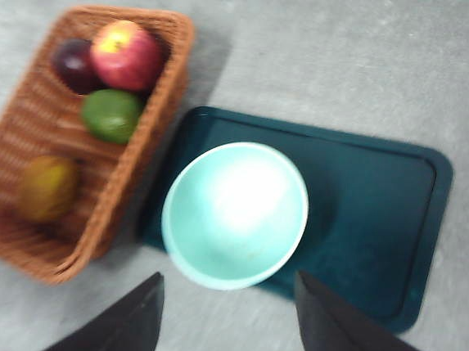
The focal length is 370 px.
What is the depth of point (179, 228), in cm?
31.4
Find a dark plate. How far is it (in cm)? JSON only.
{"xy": [385, 222], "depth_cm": 31.6}
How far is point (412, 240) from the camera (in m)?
0.305
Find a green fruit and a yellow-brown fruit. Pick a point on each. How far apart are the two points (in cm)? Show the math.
Green fruit: pixel (110, 114), depth ≈ 36.8 cm
Yellow-brown fruit: pixel (47, 188), depth ≈ 36.6 cm
Difference across the image ≈ 9.6 cm
Depth difference = 36.8 - 36.6 = 0.2 cm
Distance = sqrt(difference across the image^2 + depth difference^2) = sqrt(9.6^2 + 0.2^2) = 9.6 cm
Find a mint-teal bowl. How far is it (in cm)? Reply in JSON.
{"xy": [235, 214], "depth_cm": 35.1}
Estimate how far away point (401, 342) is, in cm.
7.9
